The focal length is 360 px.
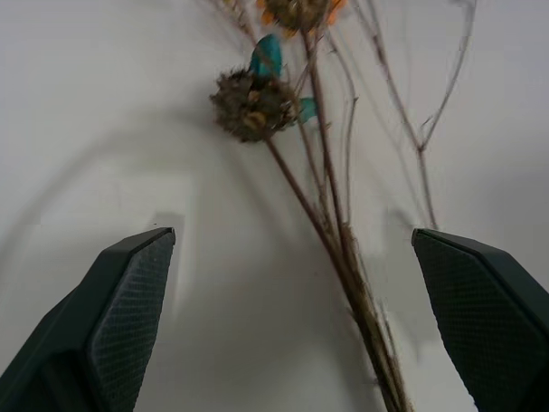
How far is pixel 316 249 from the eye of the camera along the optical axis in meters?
0.126

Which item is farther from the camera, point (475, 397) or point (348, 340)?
point (348, 340)

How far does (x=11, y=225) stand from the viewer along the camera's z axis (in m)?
0.125

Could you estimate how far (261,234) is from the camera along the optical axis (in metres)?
0.129

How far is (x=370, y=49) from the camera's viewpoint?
0.169 meters

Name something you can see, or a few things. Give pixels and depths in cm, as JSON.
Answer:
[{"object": "thin stems", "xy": [332, 237], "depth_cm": 12.9}]

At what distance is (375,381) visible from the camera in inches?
4.25

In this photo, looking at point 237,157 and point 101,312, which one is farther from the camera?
point 237,157

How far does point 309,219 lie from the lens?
132 mm

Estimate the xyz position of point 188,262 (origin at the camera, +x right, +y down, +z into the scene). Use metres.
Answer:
(-0.030, 0.020, 0.123)

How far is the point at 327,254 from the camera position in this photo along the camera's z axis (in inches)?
4.98

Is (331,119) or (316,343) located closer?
(316,343)

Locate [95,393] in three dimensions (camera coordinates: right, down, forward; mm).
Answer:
(-31, 32, 59)

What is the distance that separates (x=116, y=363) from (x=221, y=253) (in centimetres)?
6.2

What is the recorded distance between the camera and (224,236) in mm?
128

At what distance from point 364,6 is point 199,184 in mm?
126

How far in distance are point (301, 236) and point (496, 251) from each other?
0.064m

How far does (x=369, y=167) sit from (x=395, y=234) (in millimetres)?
29
